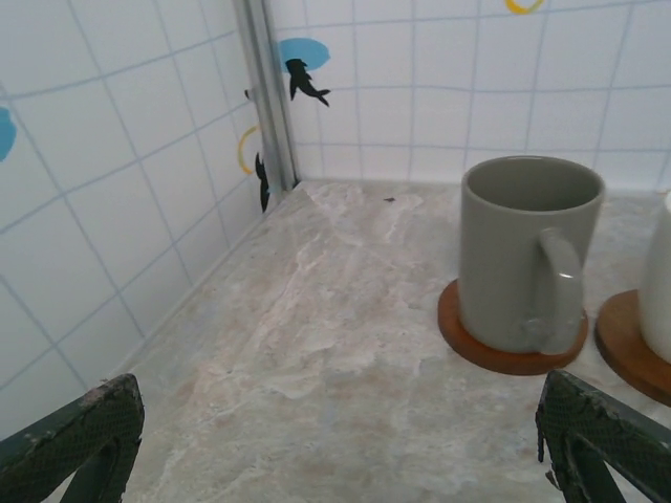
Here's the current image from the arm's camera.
The grey cup at 524,252 — depth? (in inches)
Answer:
9.2 inches
Kindly provide the distance between the grey cup at 524,252 and the spot at pixel 482,483. (in inches)
Answer:
5.2 inches
How far is it from the spot at pixel 228,50 over to the spot at pixel 613,115? (in inches)
Answer:
18.0 inches
Depth of the spot at pixel 315,71 from the viewer? (in inches)
Answer:
21.7 inches
